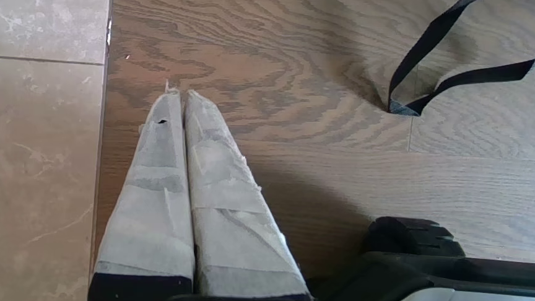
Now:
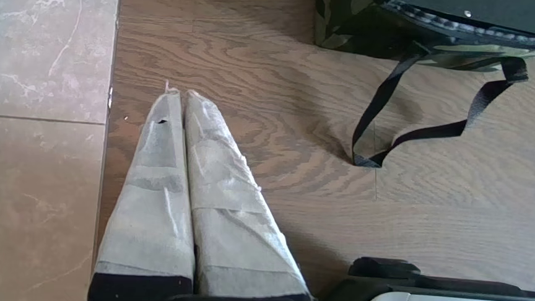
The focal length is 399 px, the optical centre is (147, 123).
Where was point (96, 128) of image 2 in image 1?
[94, 69]
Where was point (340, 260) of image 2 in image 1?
[360, 214]
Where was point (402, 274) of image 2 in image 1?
[433, 241]
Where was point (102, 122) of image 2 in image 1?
[100, 63]
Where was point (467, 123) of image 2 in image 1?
[533, 65]
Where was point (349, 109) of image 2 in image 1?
[390, 46]
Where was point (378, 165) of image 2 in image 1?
[417, 113]
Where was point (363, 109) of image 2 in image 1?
[407, 48]
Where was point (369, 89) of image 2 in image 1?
[418, 22]
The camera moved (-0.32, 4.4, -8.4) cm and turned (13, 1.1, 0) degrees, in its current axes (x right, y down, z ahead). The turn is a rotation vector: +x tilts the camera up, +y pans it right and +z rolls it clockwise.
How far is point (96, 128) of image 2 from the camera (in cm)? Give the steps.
In image 1: (94, 69)
Lens distortion: small
With the camera's turn undone = (94, 69) rotated by (-13, -1.1, 0) degrees = (86, 160)
Parallax in y = 160 - 128 = 32 px
Pixels from centre = 160 - 123 = 37 px
Depth = (focal length * move down - pixels from centre * move ahead) / parallax = (399 * 4.4 - 37 * (-8.4)) / 32 = (1755.6 - (-310.8)) / 32 = 2066.4 / 32 = 64.6 cm
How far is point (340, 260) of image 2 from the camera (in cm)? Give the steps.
In image 1: (360, 214)
Lens distortion: small
With the camera's turn undone = (360, 214) rotated by (-13, -1.1, 0) degrees = (367, 315)
Parallax in y = 315 - 260 = 55 px
Pixels from centre = 315 - 123 = 192 px
Depth = (focal length * move down - pixels from centre * move ahead) / parallax = (399 * 4.4 - 192 * (-8.4)) / 55 = (1755.6 - (-1612.8)) / 55 = 3368.4 / 55 = 61.2 cm
